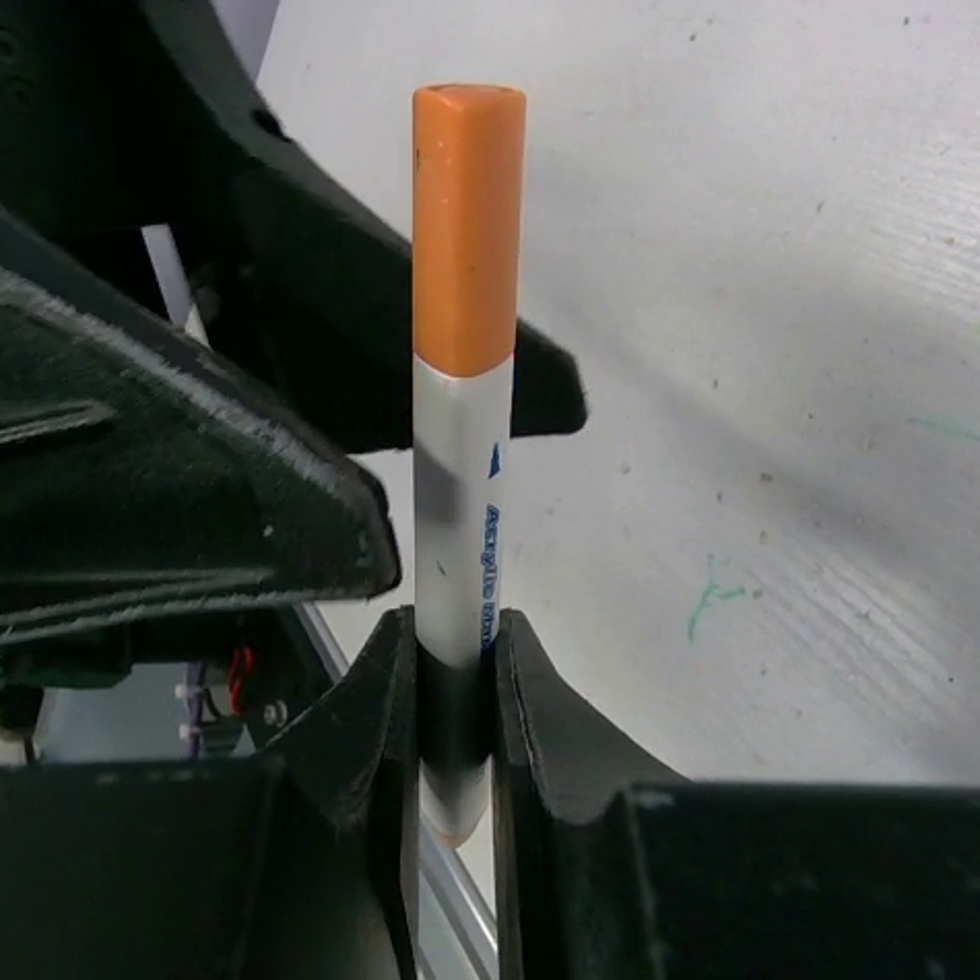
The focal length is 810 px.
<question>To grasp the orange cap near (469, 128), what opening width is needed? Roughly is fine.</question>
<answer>About 1 cm.</answer>
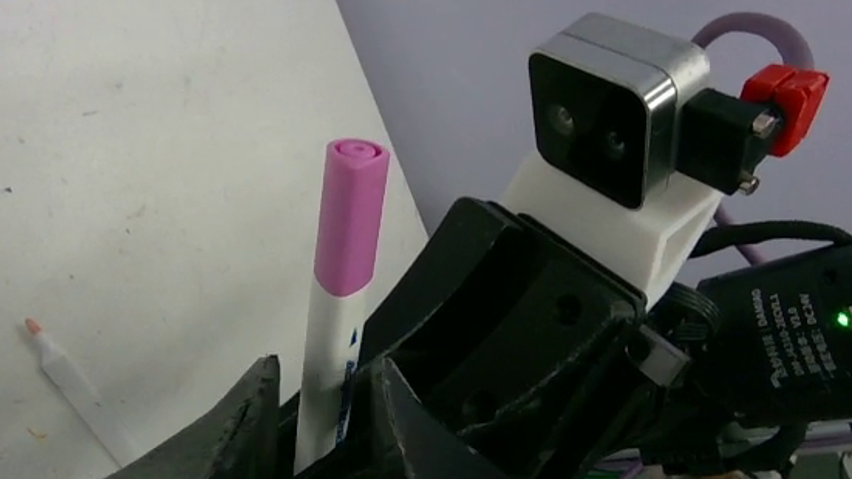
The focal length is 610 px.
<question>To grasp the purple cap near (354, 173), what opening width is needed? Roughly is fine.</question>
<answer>About 1 cm.</answer>
